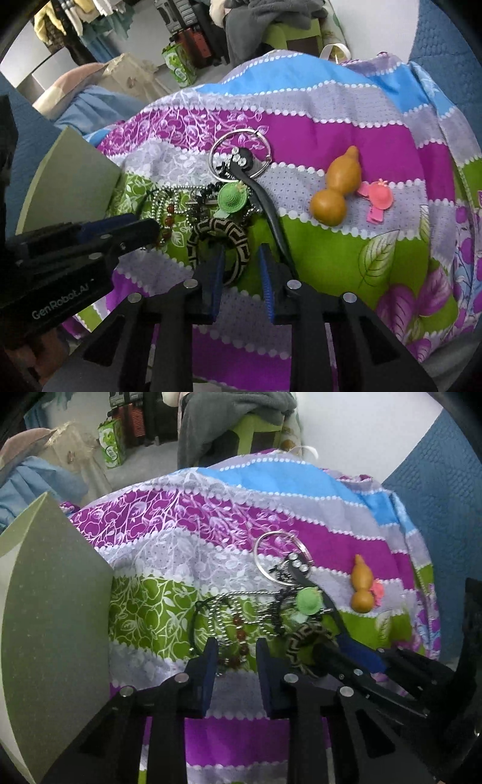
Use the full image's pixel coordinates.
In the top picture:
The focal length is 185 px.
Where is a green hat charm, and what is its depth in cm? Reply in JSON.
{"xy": [232, 198], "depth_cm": 14.2}
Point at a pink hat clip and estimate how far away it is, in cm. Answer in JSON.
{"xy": [377, 198], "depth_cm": 11.9}
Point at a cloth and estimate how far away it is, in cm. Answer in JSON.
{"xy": [331, 126], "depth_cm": 16.0}
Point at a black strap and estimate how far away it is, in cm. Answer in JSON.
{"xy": [270, 211], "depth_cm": 13.6}
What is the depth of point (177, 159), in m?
0.201
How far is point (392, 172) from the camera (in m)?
0.119
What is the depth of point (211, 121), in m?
0.214
